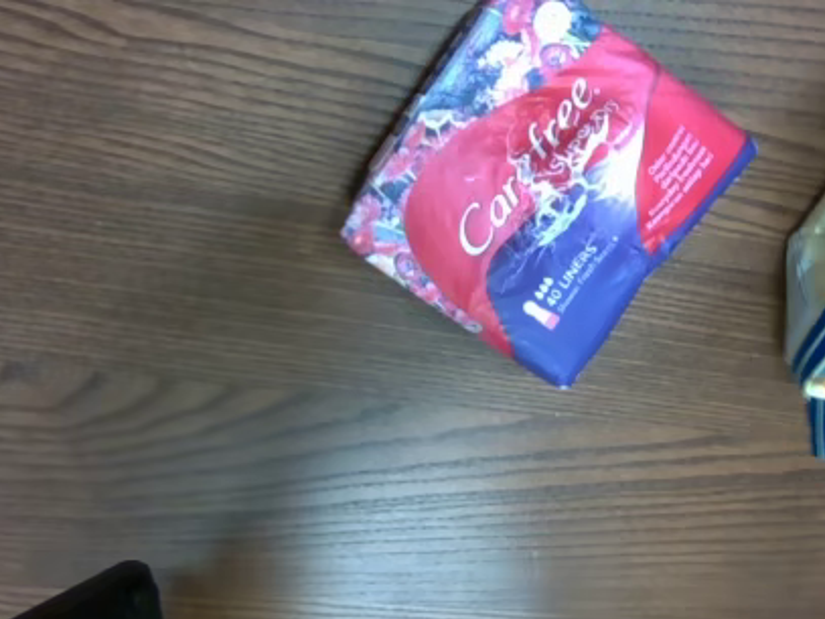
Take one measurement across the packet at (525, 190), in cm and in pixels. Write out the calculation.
Actual size ~ 12.6 cm
Edges: (433, 306), (639, 48)
Size in pixels = sqrt((639 - 433)**2 + (306 - 48)**2) = 330 px
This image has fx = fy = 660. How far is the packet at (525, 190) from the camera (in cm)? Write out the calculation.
Distance from the camera = focal length * actual size / size in pixels = 660 * 12.6 / 330 = 25.2 cm
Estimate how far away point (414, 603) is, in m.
0.37
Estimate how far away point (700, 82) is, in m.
0.31
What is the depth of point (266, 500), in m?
0.34
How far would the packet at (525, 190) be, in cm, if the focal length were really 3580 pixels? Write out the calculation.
Distance from the camera = focal length * actual size / size in pixels = 3580 * 12.6 / 330 = 136.7 cm
